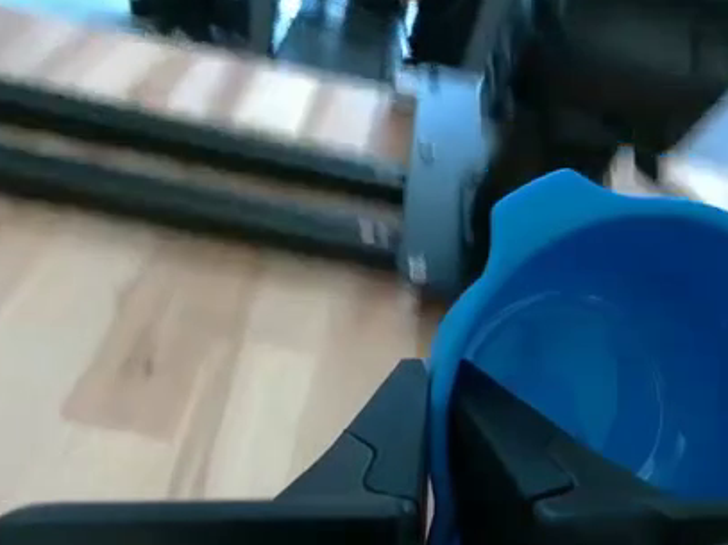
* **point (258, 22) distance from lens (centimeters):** 154.9
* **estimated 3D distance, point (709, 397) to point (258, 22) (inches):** 63.9
